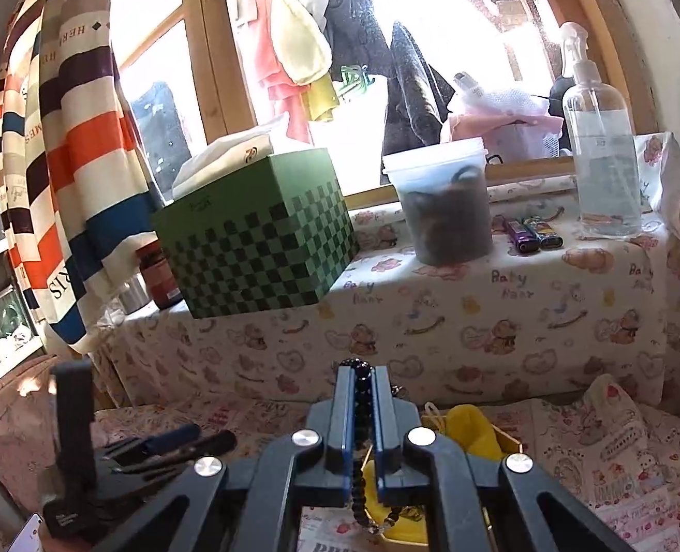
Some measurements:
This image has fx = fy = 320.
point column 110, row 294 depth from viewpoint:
0.392 m
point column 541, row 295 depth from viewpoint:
0.223 m
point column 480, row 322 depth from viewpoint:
0.252 m
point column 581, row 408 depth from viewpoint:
0.212 m
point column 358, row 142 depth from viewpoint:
0.719 m
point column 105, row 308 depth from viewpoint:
0.407 m
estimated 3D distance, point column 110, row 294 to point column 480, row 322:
0.493 m
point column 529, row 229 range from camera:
0.258 m
